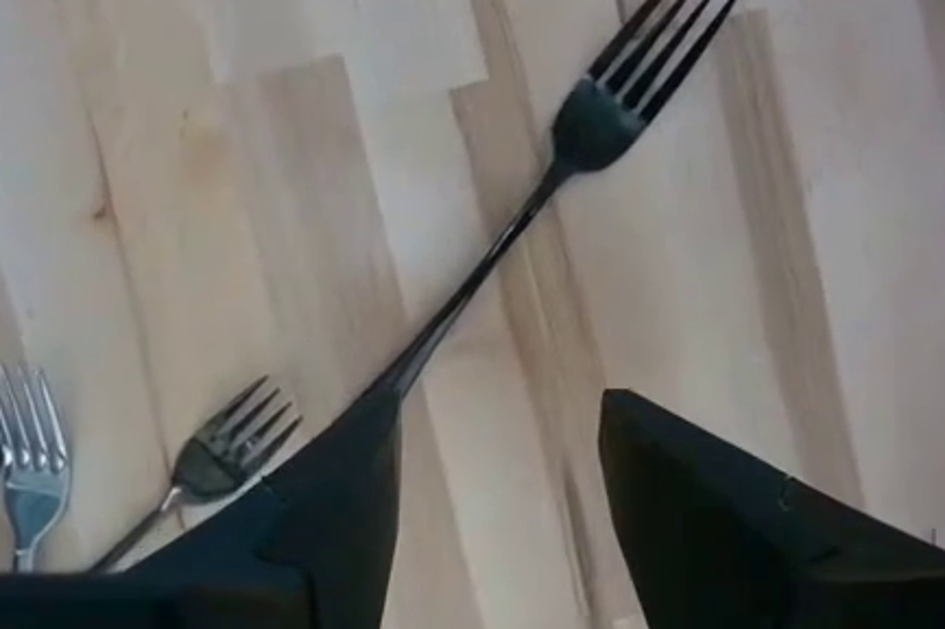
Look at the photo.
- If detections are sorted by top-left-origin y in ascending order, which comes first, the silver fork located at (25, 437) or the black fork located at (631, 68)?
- the black fork
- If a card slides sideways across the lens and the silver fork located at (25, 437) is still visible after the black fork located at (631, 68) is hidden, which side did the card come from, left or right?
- right
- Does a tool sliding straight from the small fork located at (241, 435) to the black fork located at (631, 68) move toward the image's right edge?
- yes
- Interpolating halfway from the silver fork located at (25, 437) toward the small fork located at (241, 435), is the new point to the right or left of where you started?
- right
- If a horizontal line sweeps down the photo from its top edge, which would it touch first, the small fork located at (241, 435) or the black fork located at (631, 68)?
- the black fork
